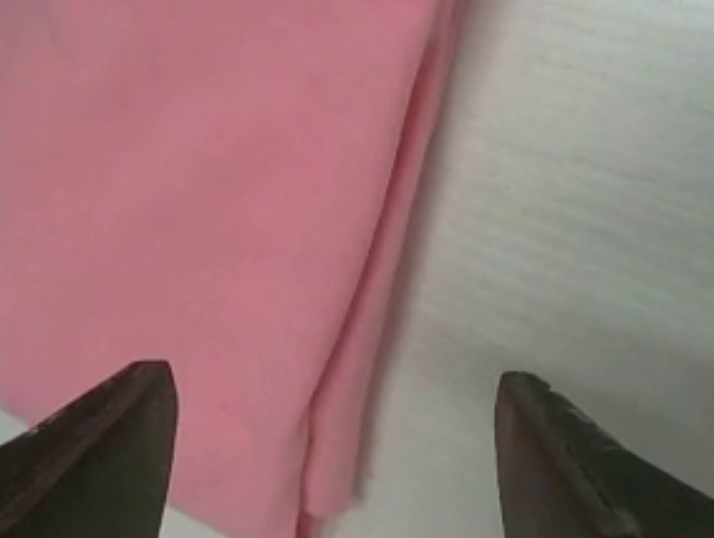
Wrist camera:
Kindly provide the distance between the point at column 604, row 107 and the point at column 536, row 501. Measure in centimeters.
About 12.2 cm apart.
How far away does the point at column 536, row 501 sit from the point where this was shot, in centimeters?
It's about 11.7 cm away.
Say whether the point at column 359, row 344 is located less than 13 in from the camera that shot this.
Yes.
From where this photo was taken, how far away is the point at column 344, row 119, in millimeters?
230 mm or so.
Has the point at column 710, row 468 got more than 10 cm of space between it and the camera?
Yes.
